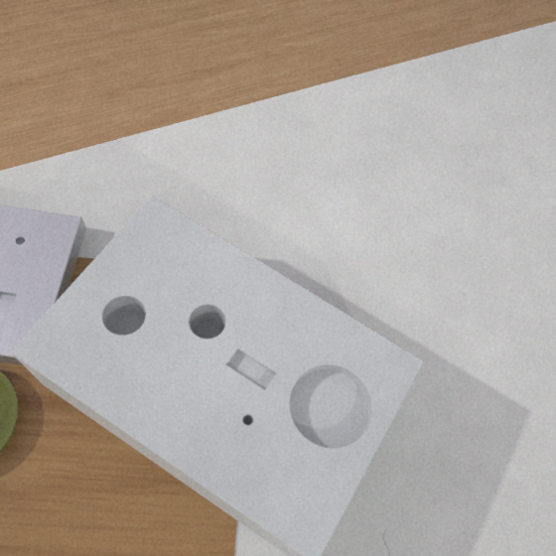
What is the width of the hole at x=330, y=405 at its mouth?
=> approximately 4.0 centimetres
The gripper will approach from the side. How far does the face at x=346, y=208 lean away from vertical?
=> approximately 90 deg
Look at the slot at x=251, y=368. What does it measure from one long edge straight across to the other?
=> approximately 1.0 centimetres
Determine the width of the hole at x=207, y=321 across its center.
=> approximately 1.9 centimetres
